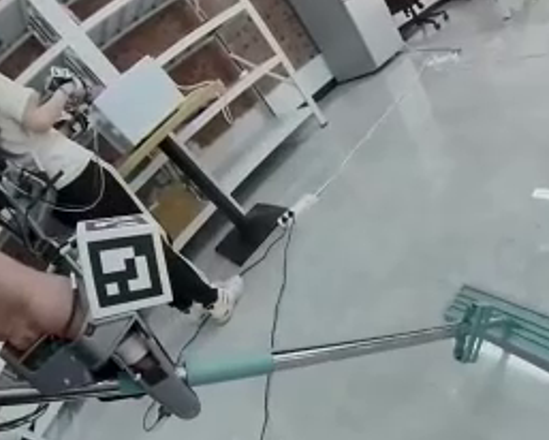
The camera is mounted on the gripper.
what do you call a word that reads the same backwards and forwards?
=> It's called a palindrome.
which is nearer, the point at (223, 135) or the mop seen at (513, 327)
=> The mop seen at (513, 327)
What is the distance between the camera and the point at (498, 71) in m?
=> 1.47 meters
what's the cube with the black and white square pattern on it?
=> It's a fiducial marker cube, the kind used for tracking position.
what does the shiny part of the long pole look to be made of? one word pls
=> Metal
is the point at (116, 364) closer than 0.4 meters to the camera
=> Yes
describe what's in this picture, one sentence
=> A tilted view of a lab-like room where a gripper with a marker cube is by a teal and silver mop on a grey floor, with a person standing near a small table and shelves.
